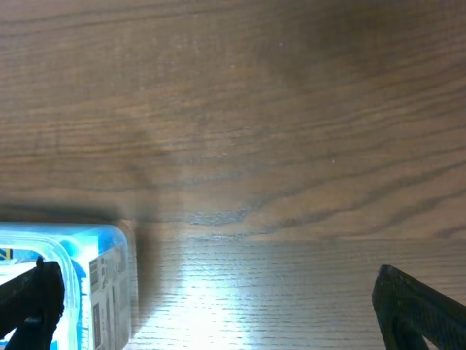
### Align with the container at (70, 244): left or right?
Left, I think.

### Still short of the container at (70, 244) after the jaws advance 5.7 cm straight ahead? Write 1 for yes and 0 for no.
1

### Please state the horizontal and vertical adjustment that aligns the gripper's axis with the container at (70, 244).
Go 10.6 cm to the left and 6.8 cm down.

